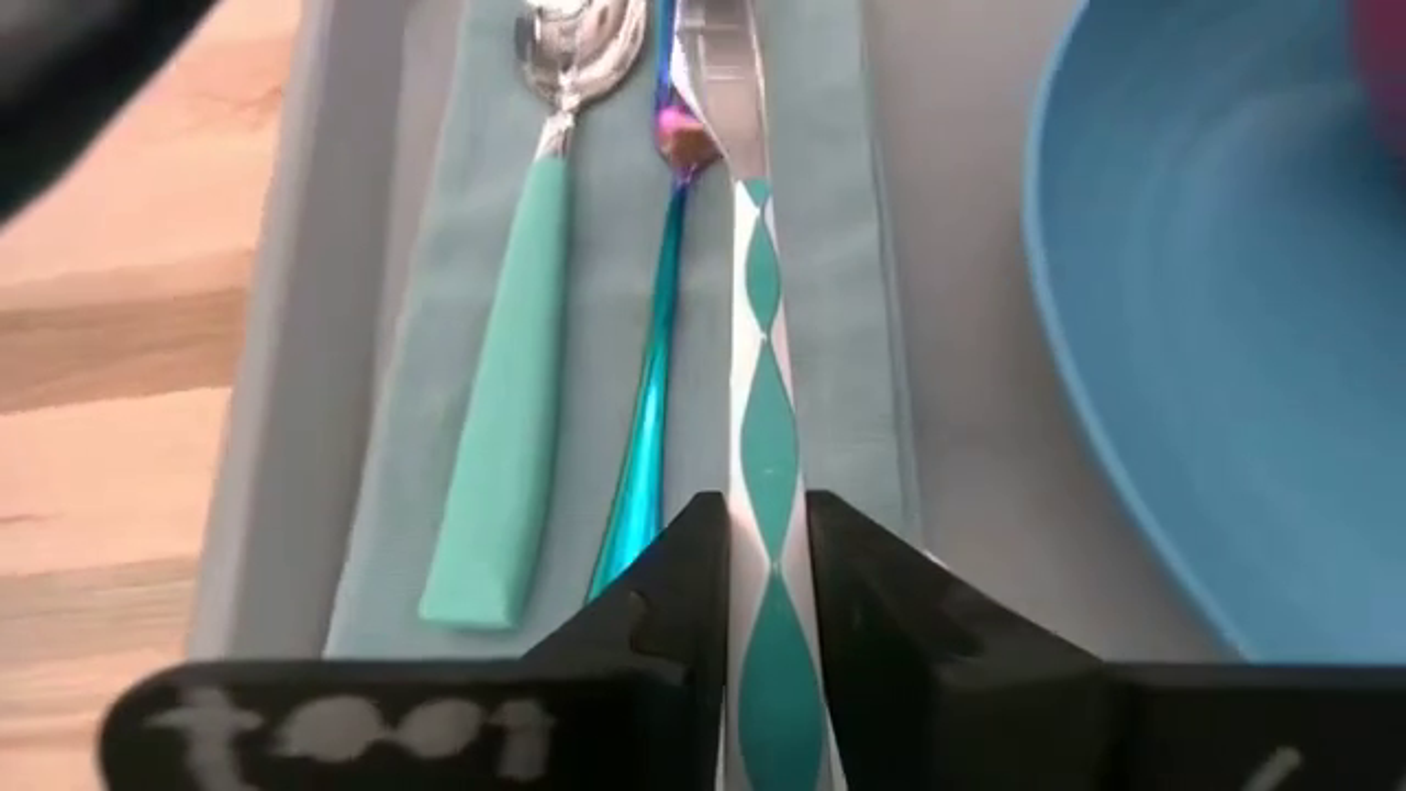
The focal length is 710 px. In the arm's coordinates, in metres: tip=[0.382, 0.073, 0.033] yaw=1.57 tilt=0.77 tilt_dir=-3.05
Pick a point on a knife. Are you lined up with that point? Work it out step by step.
Knife: at (759, 376)
Spot straight below the gripper: (773, 526)
Gap right in the picture ≈ -0.002 m
Gap up in the picture ≈ 0.018 m
Picture right, in the arm's axes = (cos(yaw), sin(yaw)) = (cos(1.57), sin(1.57)) = (0.001, 1.000)
Picture up, in the arm's axes = (-sin(yaw), cos(yaw)) = (-1.000, 0.001)
Move = gap right × picture right + gap up × picture up = -0.002 × (0.001, 1.000) + 0.018 × (-1.000, 0.001) = (-0.018, -0.002) m
Target = tip + move = (0.382, 0.073) + (-0.018, -0.002) = (0.364, 0.071) m
Length of the move = √((-0.018)² + (-0.002)²) = 0.018 m
Lined up (within 0.02 m)? 0.018 < 0.02, so yes
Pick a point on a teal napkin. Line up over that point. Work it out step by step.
Teal napkin: at (844, 330)
Spot straight below the gripper: (773, 526)
Gap right in the picture ≈ 0.018 m
Gap up in the picture ≈ 0.055 m
Picture right, in the arm's axes = (cos(yaw), sin(yaw)) = (cos(1.57), sin(1.57)) = (0.001, 1.000)
Picture up, in the arm's axes = (-sin(yaw), cos(yaw)) = (-1.000, 0.001)
Move = gap right × picture right + gap up × picture up = 0.018 × (0.001, 1.000) + 0.055 × (-1.000, 0.001) = (-0.055, 0.018) m
Target = tip + move = (0.382, 0.073) + (-0.055, 0.018) = (0.327, 0.091) m
Length of the move = √((-0.055)² + 0.018²) = 0.058 m
Lined up to begin with (within 0.02 m)? 0.058 ≥ 0.02, so no
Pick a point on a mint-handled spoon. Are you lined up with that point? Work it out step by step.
Mint-handled spoon: at (517, 396)
Spot straight below the gripper: (773, 526)
Gap right in the picture ≈ -0.056 m
Gap up in the picture ≈ 0.038 m
Picture right, in the arm's axes = (cos(yaw), sin(yaw)) = (cos(1.57), sin(1.57)) = (0.001, 1.000)
Picture up, in the arm's axes = (-sin(yaw), cos(yaw)) = (-1.000, 0.001)
Move = gap right × picture right + gap up × picture up = -0.056 × (0.001, 1.000) + 0.038 × (-1.000, 0.001) = (-0.038, -0.056) m
Target = tip + move = (0.382, 0.073) + (-0.038, -0.056) = (0.344, 0.017) m
Length of the move = √((-0.038)² + (-0.056)²) = 0.068 m
Lined up (within 0.02 m)? 0.068 ≥ 0.02, so no
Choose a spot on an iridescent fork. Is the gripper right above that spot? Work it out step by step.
Iridescent fork: at (649, 418)
Spot straight below the gripper: (773, 526)
Gap right in the picture ≈ -0.027 m
Gap up in the picture ≈ 0.033 m
Picture right, in the arm's axes = (cos(yaw), sin(yaw)) = (cos(1.57), sin(1.57)) = (0.001, 1.000)
Picture up, in the arm's axes = (-sin(yaw), cos(yaw)) = (-1.000, 0.001)
Move = gap right × picture right + gap up × picture up = -0.027 × (0.001, 1.000) + 0.033 × (-1.000, 0.001) = (-0.033, -0.027) m
Target = tip + move = (0.382, 0.073) + (-0.033, -0.027) = (0.349, 0.046) m
Length of the move = √((-0.033)² + (-0.027)²) = 0.043 m
Lined up (within 0.02 m)? 0.043 ≥ 0.02, so no
